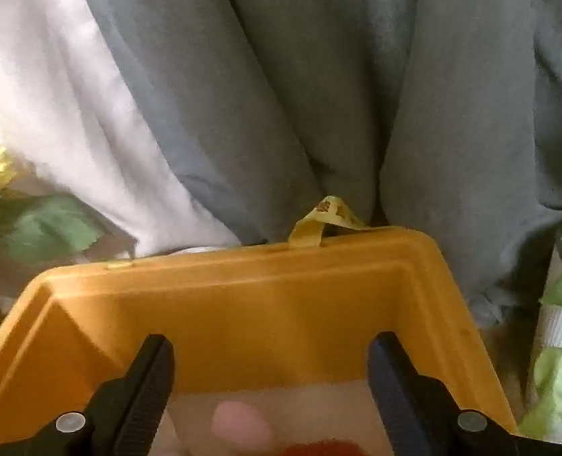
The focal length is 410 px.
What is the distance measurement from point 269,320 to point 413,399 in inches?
8.24

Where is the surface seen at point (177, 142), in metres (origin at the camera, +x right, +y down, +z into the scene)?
(-0.096, -0.079, 0.371)

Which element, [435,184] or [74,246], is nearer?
[435,184]

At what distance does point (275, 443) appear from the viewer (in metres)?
0.28

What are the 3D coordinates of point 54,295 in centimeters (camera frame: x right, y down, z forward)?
(-17.2, 5.1, 27.9)

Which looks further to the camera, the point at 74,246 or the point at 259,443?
the point at 74,246

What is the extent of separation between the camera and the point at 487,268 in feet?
1.04

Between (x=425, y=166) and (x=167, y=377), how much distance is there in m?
0.22

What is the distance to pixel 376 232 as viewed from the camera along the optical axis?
0.27 meters

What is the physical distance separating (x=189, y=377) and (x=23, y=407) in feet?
0.46

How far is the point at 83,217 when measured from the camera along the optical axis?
1.063 feet

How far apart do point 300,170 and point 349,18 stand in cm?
11.9

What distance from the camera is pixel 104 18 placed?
307 millimetres

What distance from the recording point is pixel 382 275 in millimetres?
263

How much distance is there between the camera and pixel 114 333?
0.973 feet

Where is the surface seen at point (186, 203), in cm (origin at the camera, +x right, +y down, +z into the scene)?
(-9.3, -2.4, 39.8)

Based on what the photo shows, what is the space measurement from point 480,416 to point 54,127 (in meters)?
0.34

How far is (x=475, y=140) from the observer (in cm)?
23.5

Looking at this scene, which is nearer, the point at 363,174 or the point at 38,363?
the point at 38,363

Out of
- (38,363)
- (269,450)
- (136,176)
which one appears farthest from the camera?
(136,176)

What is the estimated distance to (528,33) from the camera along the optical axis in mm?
194

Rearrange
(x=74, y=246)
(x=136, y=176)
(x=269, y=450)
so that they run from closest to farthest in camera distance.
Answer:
(x=269, y=450)
(x=74, y=246)
(x=136, y=176)

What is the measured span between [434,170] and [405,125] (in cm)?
3.7
